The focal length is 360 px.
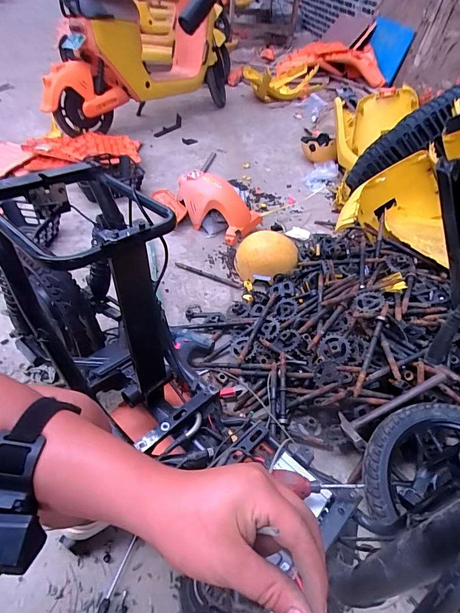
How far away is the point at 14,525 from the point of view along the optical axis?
0.801 feet

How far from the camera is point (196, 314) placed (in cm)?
120.3

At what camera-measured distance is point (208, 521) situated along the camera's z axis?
0.234 meters

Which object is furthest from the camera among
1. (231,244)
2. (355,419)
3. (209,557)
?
(231,244)

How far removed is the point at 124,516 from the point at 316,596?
0.437 ft

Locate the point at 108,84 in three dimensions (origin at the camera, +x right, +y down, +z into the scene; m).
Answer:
(-0.681, -1.248, 2.020)

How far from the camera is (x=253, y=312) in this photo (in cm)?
116.6

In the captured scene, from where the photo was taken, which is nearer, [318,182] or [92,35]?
[92,35]

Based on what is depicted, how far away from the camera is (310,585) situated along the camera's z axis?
8.69 inches

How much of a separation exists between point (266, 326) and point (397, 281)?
17.29 inches

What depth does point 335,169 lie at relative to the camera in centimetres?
207.3

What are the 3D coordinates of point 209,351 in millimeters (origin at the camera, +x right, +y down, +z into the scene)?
(-61, 135, 1072)

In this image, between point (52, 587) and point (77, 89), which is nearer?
point (52, 587)

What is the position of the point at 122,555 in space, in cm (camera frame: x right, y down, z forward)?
(-22.0, 50.9, 73.4)

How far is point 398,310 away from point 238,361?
46.9cm

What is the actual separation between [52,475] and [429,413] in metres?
0.828

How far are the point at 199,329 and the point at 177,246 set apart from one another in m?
0.518

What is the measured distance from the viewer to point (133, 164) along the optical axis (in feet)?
5.926

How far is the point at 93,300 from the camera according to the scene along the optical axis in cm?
92.6

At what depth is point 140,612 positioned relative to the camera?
0.677 metres

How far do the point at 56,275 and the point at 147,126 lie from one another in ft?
7.253

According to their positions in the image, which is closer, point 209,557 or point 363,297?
point 209,557

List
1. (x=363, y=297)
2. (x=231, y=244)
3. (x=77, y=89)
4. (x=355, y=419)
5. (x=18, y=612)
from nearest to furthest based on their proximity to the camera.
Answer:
(x=18, y=612)
(x=355, y=419)
(x=363, y=297)
(x=231, y=244)
(x=77, y=89)
